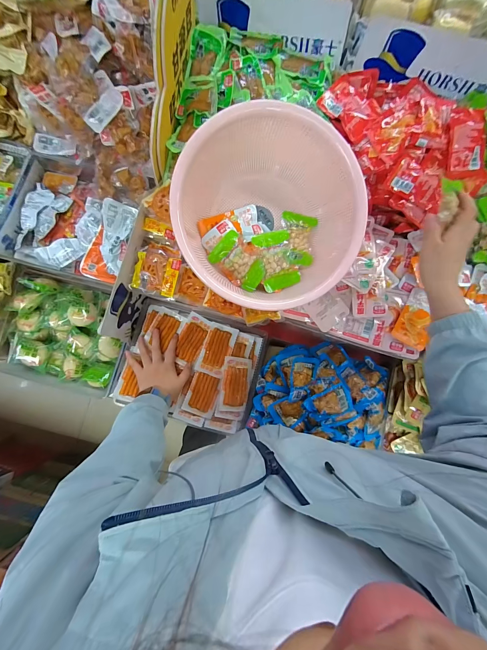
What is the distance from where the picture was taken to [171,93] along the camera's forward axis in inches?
19.18

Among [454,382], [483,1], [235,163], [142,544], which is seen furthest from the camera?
[483,1]

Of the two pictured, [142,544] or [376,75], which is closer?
[142,544]

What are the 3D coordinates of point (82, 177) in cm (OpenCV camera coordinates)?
(-37.9, -34.7, 64.7)

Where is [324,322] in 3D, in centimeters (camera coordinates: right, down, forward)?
(16.5, -0.4, 55.9)

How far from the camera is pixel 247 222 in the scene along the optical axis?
0.526 meters

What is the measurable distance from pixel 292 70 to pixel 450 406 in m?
0.648

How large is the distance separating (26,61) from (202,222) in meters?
0.459

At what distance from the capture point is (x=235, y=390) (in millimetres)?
616

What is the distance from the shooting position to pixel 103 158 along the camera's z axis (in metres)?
0.571

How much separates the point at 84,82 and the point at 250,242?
1.378 feet

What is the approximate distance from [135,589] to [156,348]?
18.78 inches

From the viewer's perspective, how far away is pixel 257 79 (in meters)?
0.524

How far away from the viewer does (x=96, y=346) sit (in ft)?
2.069

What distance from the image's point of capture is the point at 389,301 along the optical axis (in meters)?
0.565

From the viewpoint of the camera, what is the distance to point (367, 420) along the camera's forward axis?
0.606 meters

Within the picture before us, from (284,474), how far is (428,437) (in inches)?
10.28

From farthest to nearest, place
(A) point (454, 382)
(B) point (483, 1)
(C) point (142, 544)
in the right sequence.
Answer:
1. (B) point (483, 1)
2. (A) point (454, 382)
3. (C) point (142, 544)

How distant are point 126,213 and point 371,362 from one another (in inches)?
24.88

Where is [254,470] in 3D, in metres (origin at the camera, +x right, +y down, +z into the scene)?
(0.011, 0.146, 0.275)

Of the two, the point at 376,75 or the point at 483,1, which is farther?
the point at 483,1

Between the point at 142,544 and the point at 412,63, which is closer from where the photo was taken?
the point at 142,544

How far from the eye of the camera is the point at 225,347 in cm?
63.6
